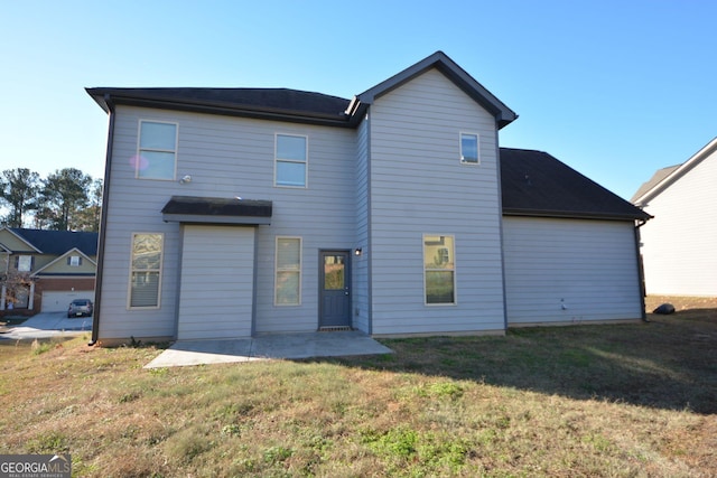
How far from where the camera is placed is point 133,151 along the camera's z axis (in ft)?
26.7

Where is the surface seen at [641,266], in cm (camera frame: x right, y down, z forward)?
(915, 91, 1086)

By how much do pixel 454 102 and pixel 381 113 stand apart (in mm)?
2140

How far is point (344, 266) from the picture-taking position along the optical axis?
30.5 feet

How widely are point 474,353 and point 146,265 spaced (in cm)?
771

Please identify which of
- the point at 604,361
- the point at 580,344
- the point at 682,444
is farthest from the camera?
the point at 580,344

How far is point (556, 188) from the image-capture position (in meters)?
11.6

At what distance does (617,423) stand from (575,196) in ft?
31.3

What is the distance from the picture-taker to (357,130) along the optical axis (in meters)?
9.53

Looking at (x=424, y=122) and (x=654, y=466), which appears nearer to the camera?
(x=654, y=466)

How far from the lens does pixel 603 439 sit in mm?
3242

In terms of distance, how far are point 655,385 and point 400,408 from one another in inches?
156

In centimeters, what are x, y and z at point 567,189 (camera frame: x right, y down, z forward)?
(727, -171, 1168)

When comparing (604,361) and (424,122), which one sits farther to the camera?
(424,122)

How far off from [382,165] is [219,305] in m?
5.17

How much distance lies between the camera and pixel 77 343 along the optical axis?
8.39m

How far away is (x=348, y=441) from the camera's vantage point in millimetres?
3164

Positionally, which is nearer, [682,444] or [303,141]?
[682,444]

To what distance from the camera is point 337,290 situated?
9148mm

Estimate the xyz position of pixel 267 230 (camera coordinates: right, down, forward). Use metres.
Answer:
(-2.38, -0.23, 8.75)

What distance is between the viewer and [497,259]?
884cm

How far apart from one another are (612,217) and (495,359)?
7.76 meters

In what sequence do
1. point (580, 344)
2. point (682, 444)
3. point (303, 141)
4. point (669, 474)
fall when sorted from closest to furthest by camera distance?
point (669, 474), point (682, 444), point (580, 344), point (303, 141)
